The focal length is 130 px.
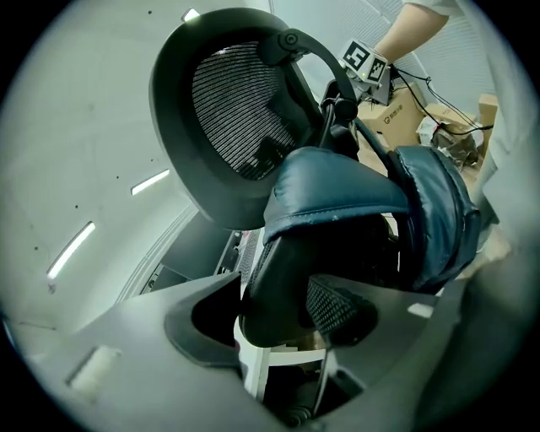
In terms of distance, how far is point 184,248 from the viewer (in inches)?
24.71

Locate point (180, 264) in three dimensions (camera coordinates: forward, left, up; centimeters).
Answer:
(56.2, 47.5, -26.6)

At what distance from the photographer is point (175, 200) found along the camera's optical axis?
3283mm

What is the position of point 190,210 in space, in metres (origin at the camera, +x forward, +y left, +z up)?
(3.527, 2.491, 0.110)

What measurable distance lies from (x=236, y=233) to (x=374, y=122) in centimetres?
165.5

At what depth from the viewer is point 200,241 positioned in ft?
2.344

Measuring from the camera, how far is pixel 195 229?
0.742 meters

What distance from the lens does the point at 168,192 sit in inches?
126.46

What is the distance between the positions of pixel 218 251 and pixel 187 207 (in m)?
3.552

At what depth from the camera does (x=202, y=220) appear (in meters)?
0.815

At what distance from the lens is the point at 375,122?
798 mm

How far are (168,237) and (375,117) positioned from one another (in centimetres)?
428.3

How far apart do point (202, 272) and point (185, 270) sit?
3.72 inches

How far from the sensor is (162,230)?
263.2cm

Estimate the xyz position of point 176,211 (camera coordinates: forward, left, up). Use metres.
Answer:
(3.166, 2.714, 0.078)

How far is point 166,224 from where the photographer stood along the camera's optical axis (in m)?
2.781
